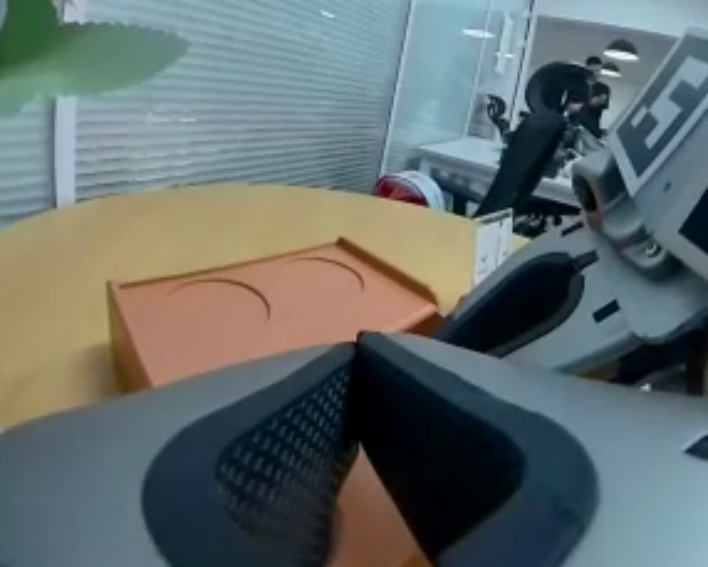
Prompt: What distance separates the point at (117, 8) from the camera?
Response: 433 mm

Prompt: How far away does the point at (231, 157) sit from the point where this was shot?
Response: 804 mm

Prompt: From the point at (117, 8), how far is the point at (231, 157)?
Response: 409 mm

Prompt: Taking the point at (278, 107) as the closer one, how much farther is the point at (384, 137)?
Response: 513 mm

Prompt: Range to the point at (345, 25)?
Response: 892 mm

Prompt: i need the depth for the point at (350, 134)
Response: 1159 mm

